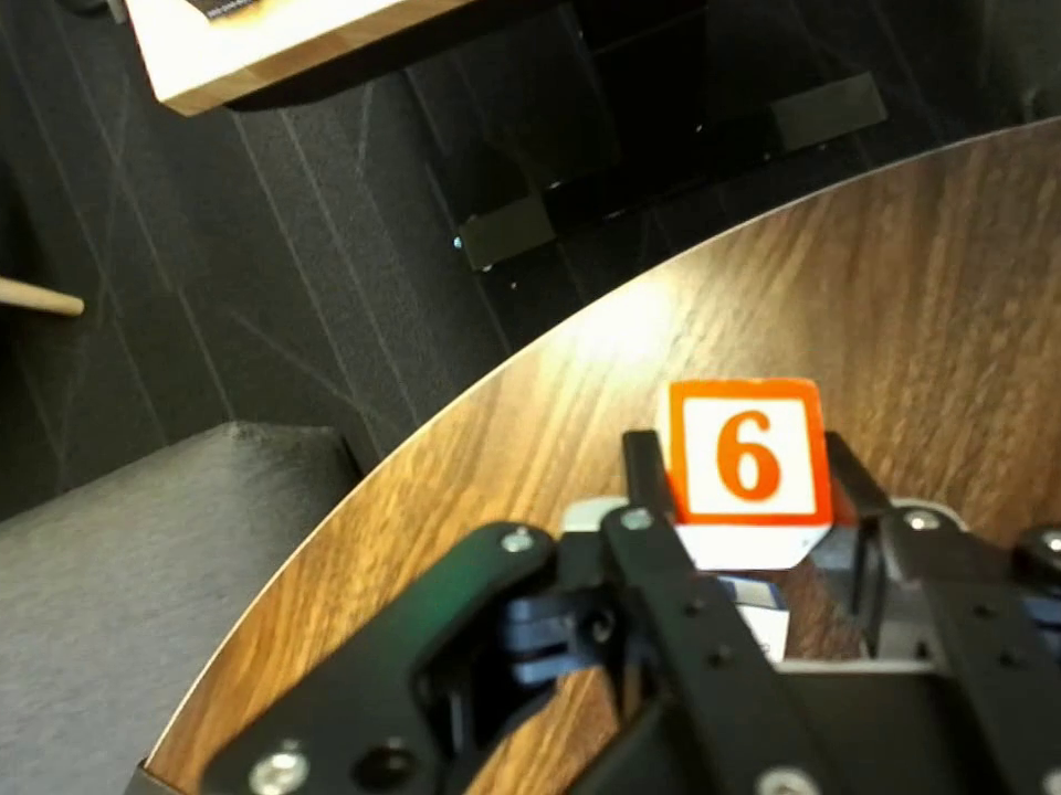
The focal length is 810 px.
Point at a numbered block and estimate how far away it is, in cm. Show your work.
Position in the image: (739, 426)
Edges: (737, 380), (754, 568)
Size in pixels = √((754 − 737)² + (568 − 380)²) = 189 px
Physical size ≈ 3.6 cm
Distance from the camera = focal length × physical size / size in pixels = 810 × 3.6 / 189 = 15.4 cm
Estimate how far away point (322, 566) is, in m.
0.238
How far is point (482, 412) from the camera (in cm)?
23.1
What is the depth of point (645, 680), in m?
0.097
